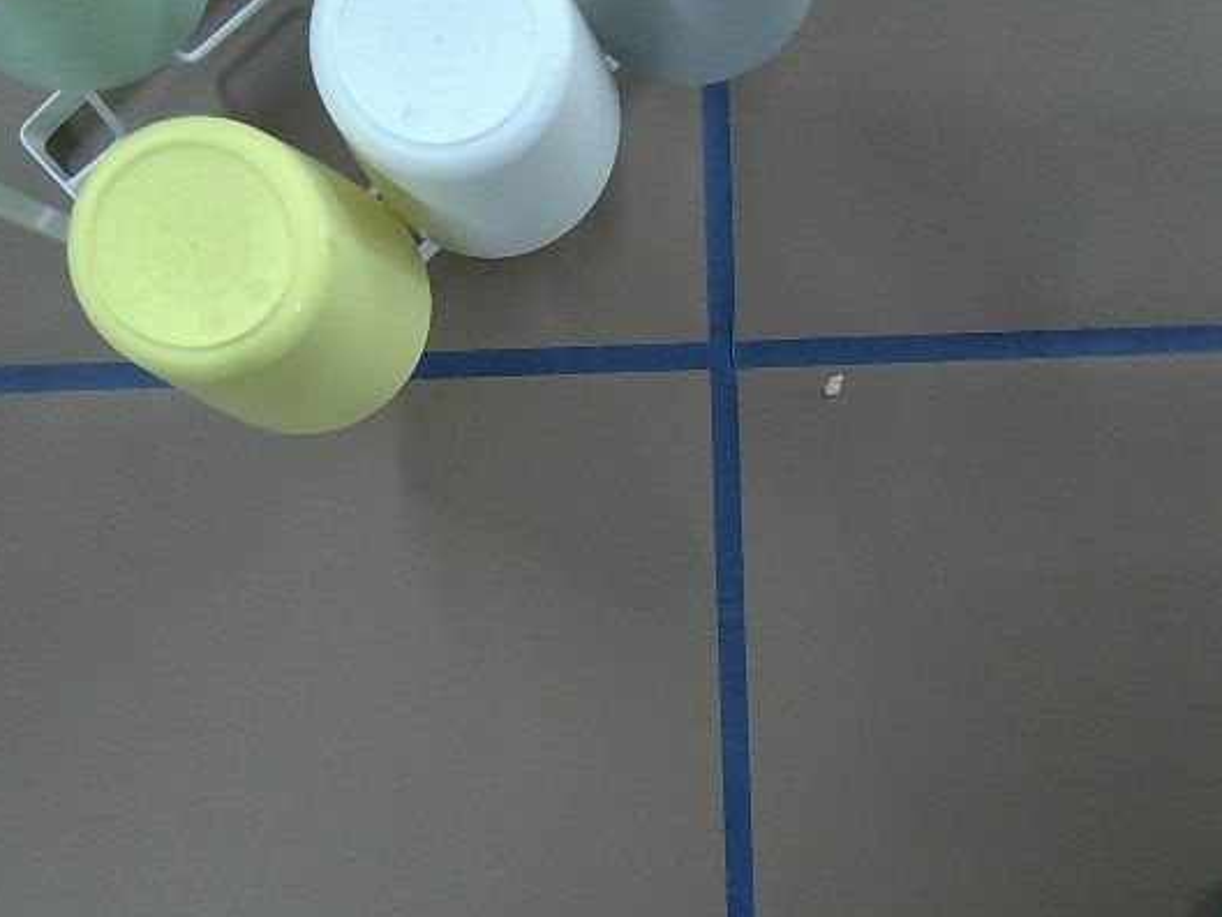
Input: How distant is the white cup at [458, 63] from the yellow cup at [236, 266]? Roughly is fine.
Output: Roughly 6 centimetres in a straight line.
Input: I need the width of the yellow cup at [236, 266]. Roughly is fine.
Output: roughly 6 centimetres
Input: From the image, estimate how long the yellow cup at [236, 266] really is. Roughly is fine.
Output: Roughly 10 centimetres.
